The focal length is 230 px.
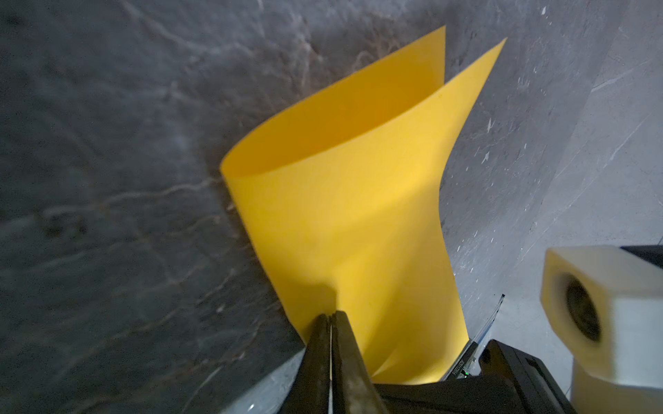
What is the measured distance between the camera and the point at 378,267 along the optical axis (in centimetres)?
10.6

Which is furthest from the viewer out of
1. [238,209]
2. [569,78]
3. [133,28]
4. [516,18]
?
[569,78]

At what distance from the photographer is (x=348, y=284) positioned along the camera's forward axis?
9.5 cm

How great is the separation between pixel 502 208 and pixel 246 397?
0.938 feet

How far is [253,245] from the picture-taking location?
62mm

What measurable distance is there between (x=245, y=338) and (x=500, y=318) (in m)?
0.802

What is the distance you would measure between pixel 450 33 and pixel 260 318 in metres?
0.117

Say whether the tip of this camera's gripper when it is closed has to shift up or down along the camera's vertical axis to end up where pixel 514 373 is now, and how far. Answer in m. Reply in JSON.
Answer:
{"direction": "down", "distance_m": 0.030}

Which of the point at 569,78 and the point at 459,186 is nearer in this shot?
the point at 459,186

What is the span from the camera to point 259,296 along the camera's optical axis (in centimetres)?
6.9

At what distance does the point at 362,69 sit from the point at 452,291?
0.160 meters

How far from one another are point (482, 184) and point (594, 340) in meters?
0.116

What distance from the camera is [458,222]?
0.556ft

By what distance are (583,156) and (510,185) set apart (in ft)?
1.448

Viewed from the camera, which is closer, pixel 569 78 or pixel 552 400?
pixel 552 400

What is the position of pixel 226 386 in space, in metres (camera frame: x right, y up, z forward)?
(-0.033, -0.056, 0.073)

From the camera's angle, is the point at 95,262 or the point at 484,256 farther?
the point at 484,256

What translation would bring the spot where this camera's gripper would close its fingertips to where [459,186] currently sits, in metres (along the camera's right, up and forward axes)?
(0.083, 0.057, 0.054)

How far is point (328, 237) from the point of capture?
0.078 metres

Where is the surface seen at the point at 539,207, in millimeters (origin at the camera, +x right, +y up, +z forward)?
(466, -22, 515)

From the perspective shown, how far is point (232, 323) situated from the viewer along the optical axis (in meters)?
0.066

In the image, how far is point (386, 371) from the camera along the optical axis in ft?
0.444

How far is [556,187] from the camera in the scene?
1.761 feet

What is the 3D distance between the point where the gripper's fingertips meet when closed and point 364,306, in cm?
2.2

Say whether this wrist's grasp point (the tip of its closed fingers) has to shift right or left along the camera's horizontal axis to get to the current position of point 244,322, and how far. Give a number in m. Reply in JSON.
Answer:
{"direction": "left", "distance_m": 0.025}

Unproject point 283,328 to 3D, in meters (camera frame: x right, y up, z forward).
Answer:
(-0.017, -0.043, 0.081)

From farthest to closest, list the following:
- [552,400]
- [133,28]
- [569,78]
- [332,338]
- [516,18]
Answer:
[569,78], [516,18], [552,400], [332,338], [133,28]
